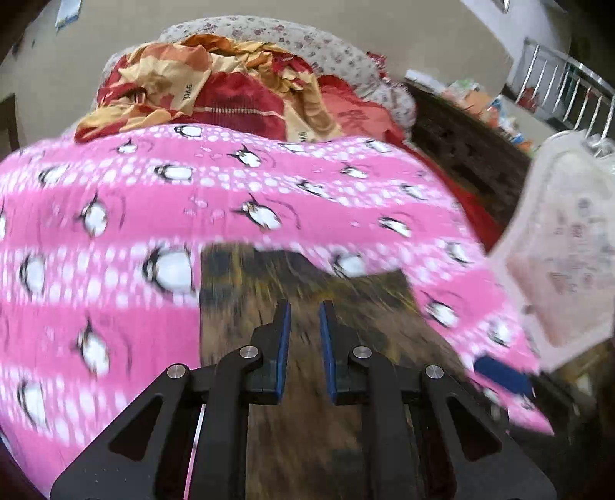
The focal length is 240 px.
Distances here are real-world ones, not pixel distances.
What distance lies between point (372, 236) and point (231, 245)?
0.580 feet

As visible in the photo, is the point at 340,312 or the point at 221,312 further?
the point at 340,312

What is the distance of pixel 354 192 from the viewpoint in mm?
355

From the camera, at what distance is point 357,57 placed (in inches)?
27.35

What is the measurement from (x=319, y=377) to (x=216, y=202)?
0.196 metres

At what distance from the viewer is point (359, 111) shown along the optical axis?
72.7cm

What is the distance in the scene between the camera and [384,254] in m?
0.287

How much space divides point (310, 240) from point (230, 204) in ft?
0.312

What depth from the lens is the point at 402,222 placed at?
0.327 m

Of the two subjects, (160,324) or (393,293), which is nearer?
(160,324)

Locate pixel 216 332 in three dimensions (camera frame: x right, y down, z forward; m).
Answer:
(-0.057, 0.054, 0.143)

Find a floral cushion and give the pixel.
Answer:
(308,42)

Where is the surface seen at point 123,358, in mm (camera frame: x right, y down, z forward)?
(-148, 88, 139)

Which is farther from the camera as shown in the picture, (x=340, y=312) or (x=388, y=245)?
(x=388, y=245)

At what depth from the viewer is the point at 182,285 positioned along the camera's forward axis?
0.189 metres

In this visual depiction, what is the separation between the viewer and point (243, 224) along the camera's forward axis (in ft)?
0.761

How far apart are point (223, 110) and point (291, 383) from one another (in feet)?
2.134

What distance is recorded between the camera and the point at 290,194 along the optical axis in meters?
0.288
